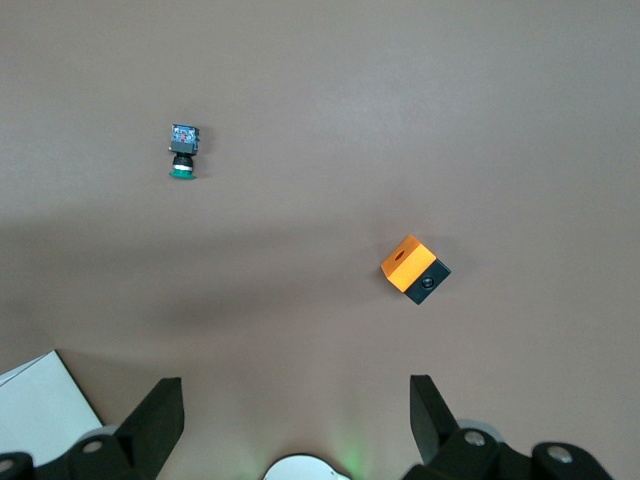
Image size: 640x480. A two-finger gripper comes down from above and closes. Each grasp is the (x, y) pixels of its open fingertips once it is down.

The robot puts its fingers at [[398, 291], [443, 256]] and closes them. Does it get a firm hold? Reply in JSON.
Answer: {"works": true}

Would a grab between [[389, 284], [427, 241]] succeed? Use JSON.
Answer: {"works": true}

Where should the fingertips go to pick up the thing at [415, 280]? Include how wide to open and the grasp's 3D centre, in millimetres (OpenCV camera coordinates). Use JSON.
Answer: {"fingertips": [[391, 286], [443, 257]], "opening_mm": 90, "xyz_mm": [147, 47, 597]}

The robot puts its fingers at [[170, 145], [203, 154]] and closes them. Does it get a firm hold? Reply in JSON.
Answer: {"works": true}

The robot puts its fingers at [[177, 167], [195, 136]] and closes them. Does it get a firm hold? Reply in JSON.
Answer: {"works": false, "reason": "too_narrow"}

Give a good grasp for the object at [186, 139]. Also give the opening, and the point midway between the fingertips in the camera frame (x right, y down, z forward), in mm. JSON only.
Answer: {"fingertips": [[164, 148], [208, 156]], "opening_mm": 70, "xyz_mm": [-212, -139, 602]}

